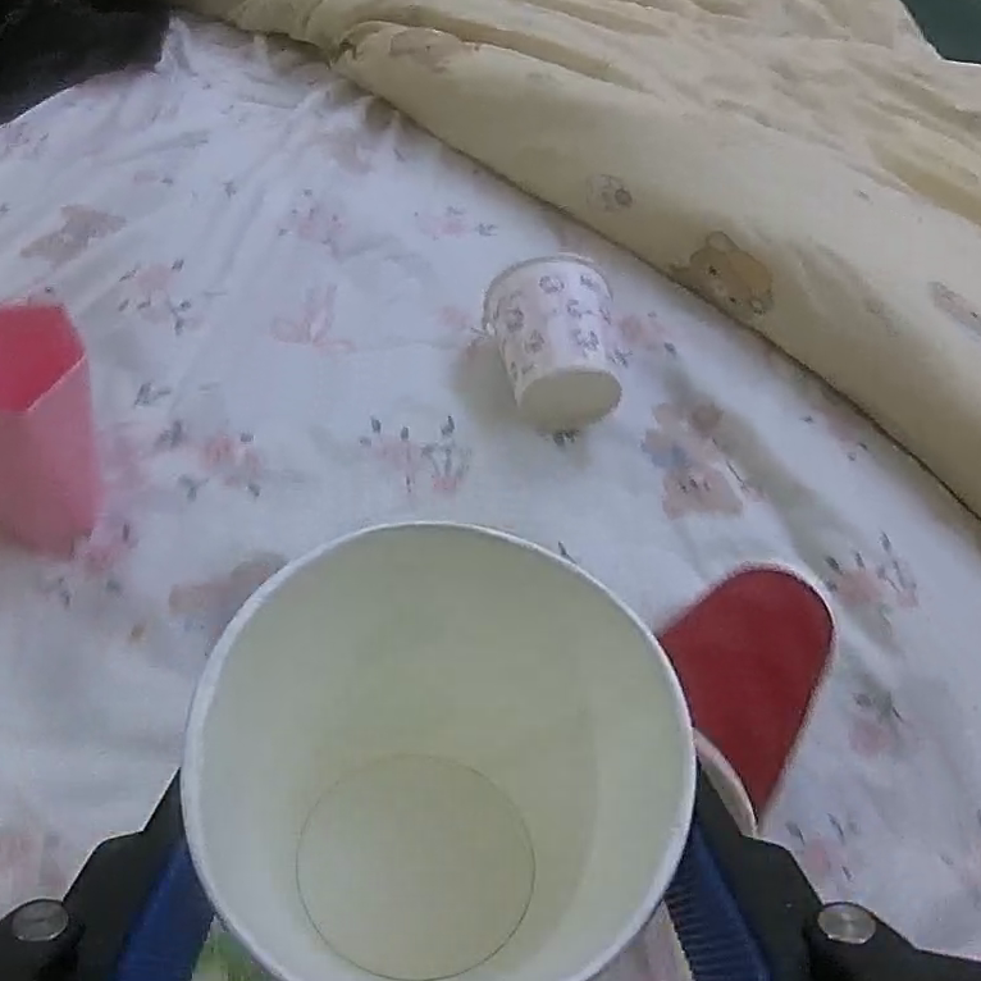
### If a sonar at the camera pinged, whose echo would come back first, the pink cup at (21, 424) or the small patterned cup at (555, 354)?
The pink cup

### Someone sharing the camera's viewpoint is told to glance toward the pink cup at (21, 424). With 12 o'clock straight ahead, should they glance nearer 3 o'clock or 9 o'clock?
9 o'clock

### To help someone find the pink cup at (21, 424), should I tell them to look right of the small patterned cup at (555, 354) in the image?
No

